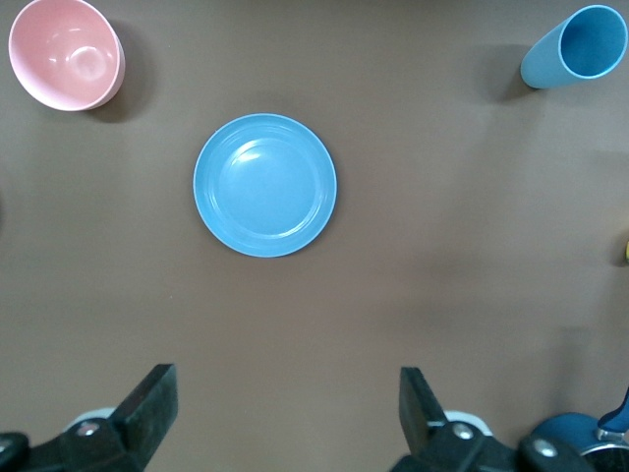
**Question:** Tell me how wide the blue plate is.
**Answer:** 20.0 cm

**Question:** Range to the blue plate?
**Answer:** 54.6 cm

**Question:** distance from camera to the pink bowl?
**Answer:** 51.1 cm

